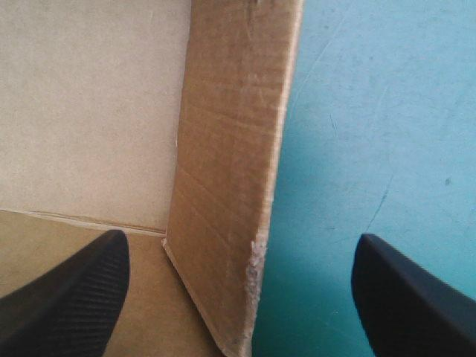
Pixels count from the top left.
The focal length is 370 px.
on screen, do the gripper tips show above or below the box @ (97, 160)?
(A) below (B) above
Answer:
A
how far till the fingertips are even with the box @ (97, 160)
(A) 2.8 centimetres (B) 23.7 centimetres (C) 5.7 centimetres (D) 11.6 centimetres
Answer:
D
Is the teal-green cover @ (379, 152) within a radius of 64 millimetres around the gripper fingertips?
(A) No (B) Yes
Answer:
A
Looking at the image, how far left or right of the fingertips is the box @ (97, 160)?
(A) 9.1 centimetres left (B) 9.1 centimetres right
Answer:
A
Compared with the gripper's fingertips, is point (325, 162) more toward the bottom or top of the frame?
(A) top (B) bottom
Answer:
A
